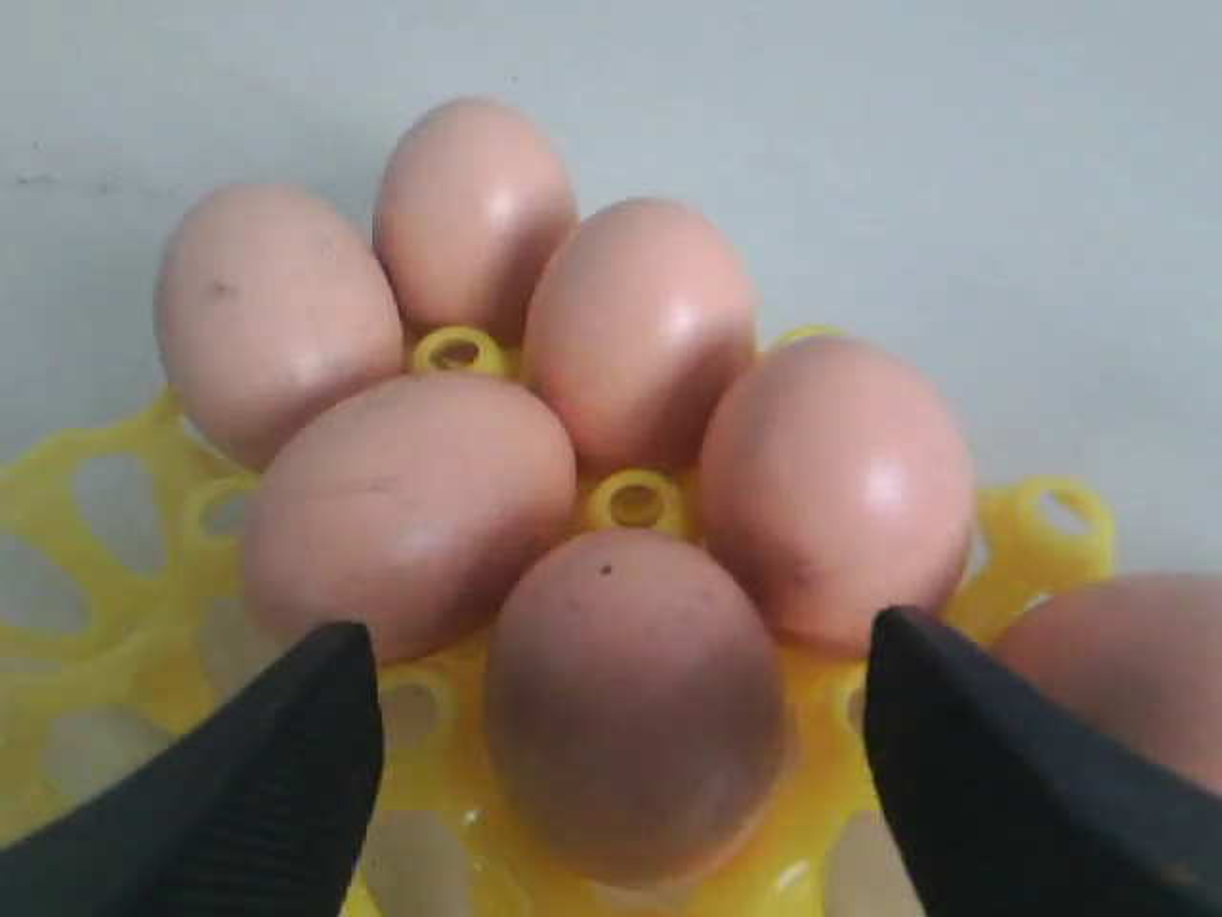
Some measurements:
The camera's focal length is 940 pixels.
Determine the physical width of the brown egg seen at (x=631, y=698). 4.2 cm
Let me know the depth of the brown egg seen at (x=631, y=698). 11.3 cm
